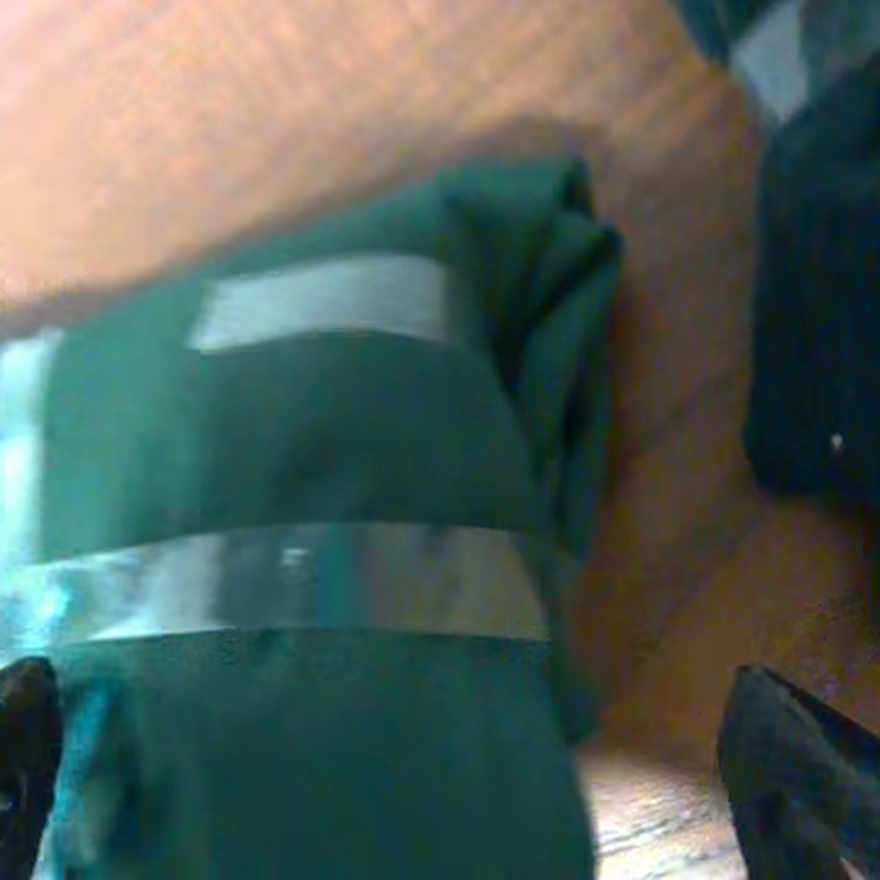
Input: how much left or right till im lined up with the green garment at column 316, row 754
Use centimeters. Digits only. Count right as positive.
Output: -0.8
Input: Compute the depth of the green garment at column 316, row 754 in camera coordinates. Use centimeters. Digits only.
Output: 8.6
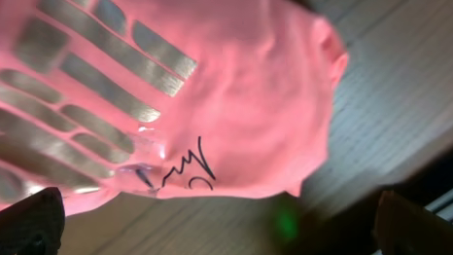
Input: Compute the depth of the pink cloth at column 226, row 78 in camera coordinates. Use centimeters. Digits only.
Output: 13.3
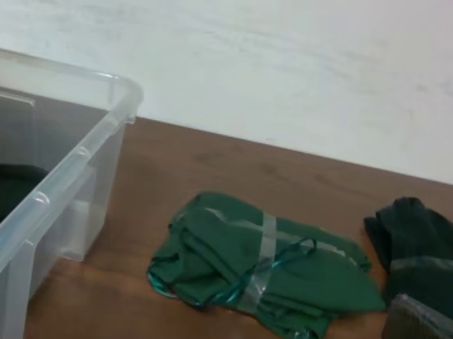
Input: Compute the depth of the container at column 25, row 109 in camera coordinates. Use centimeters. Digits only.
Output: 36.4
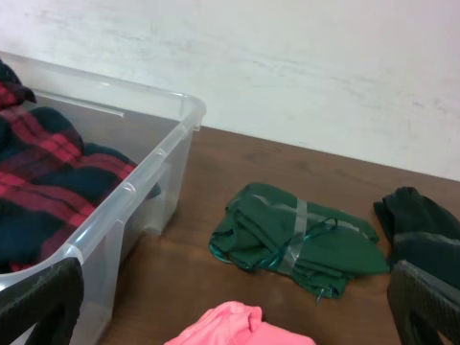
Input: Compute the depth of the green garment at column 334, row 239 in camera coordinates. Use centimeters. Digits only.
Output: 32.0
